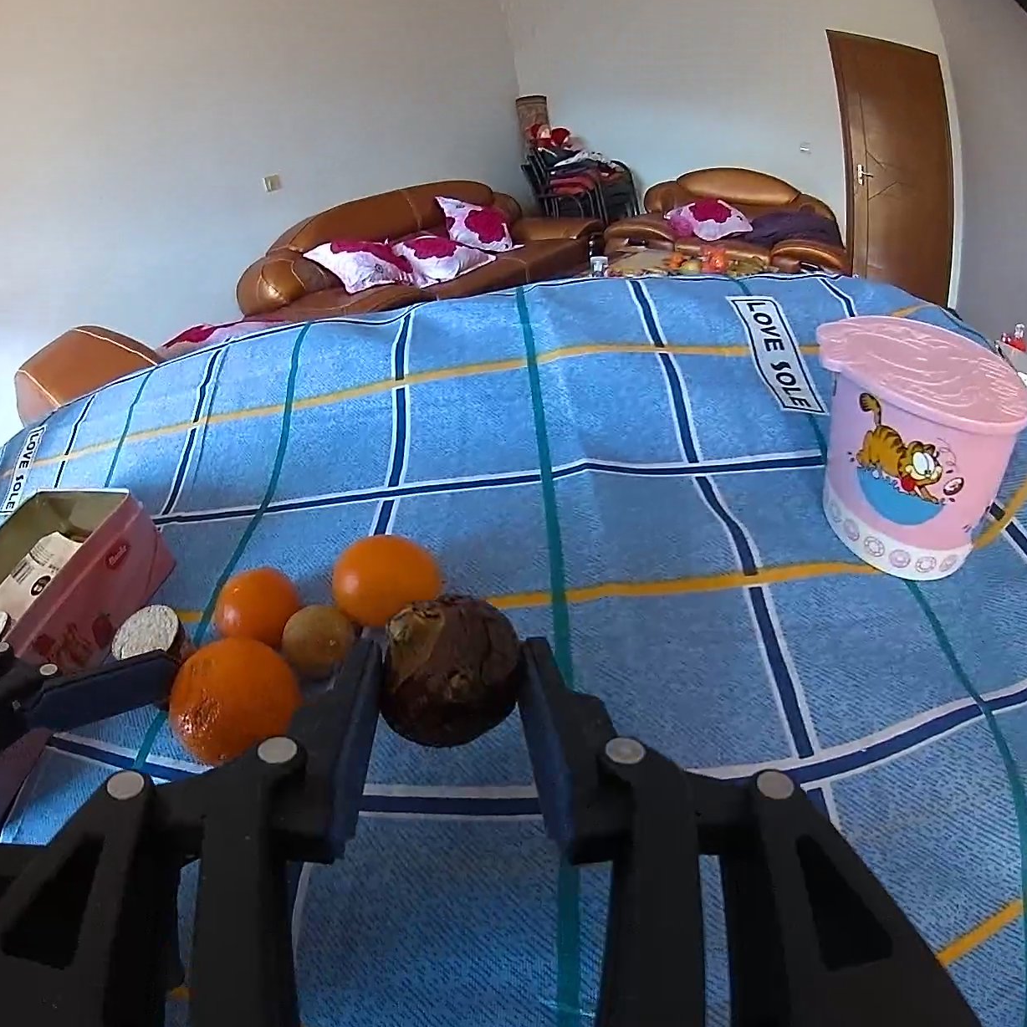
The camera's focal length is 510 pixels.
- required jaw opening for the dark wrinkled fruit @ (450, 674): 30mm
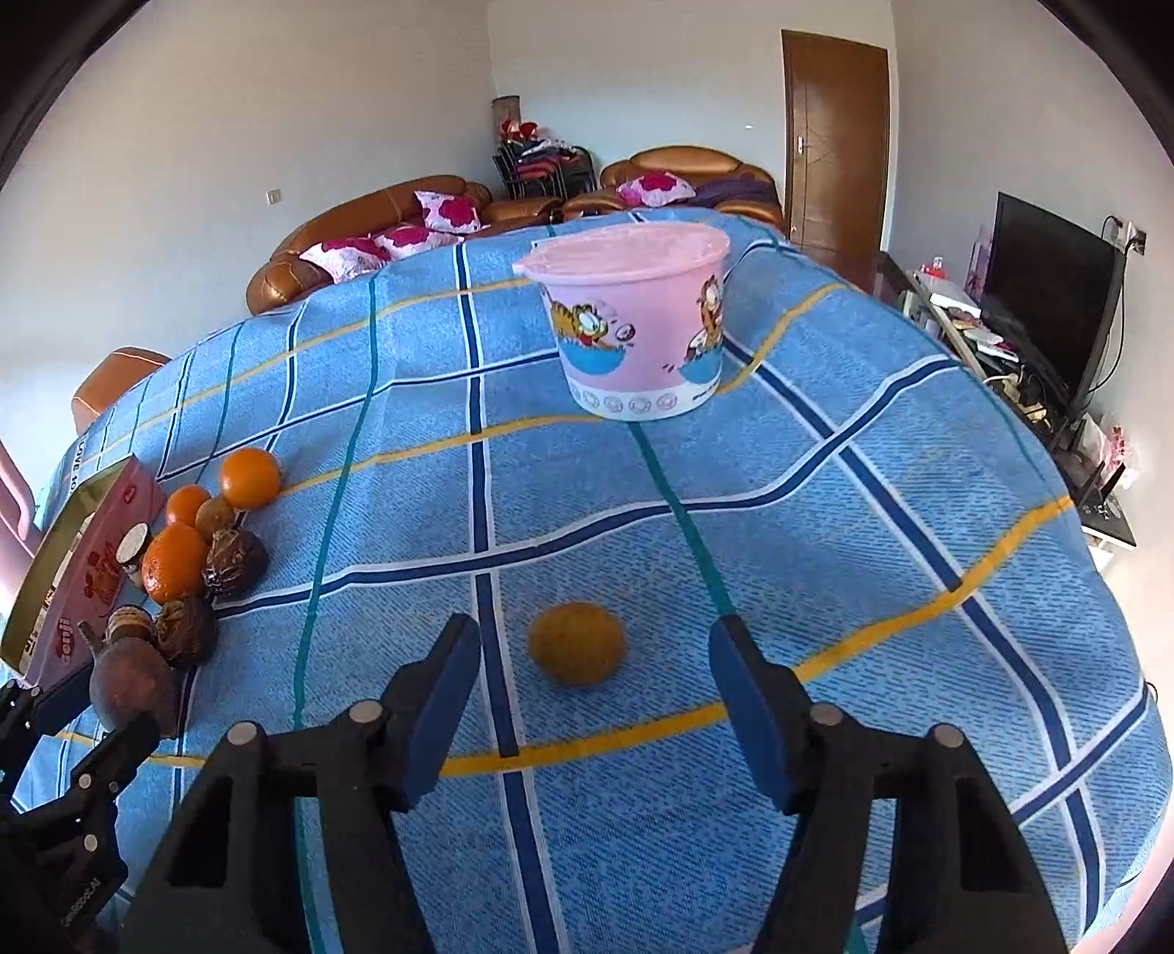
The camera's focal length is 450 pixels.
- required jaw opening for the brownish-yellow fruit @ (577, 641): 29mm
